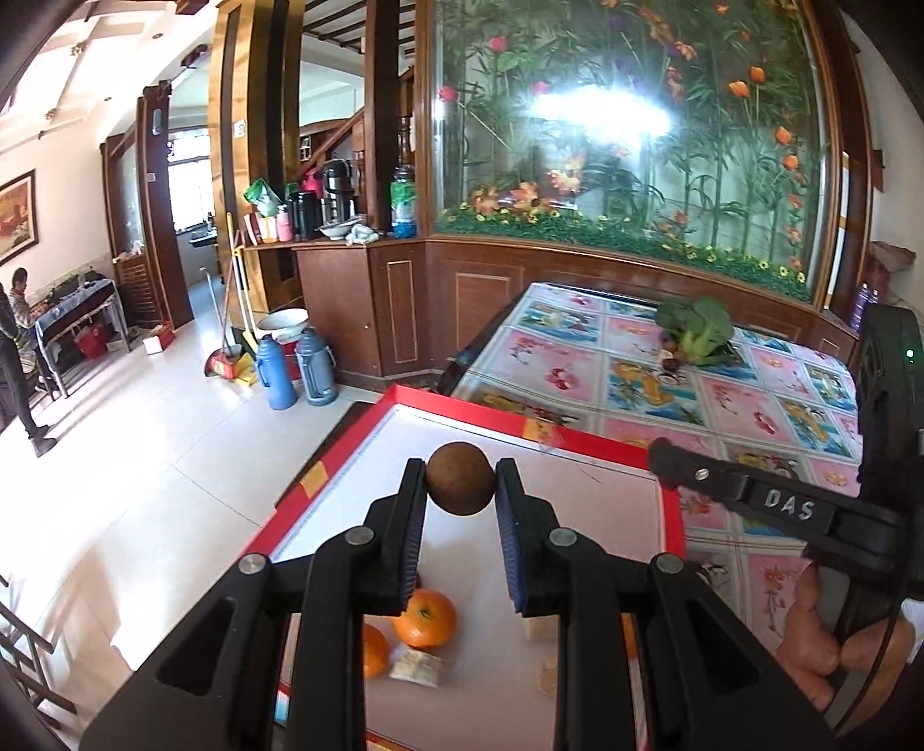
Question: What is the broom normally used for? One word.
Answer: Sweeping

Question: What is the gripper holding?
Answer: The gripper is holding a round brown object between its jaws.

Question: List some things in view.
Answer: Oranges, tray, leafy vegetable, blue flasks, patterned tablecloth

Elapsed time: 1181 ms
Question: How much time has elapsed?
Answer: 1181 ms

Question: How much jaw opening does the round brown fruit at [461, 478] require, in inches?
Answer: 0.8 inches

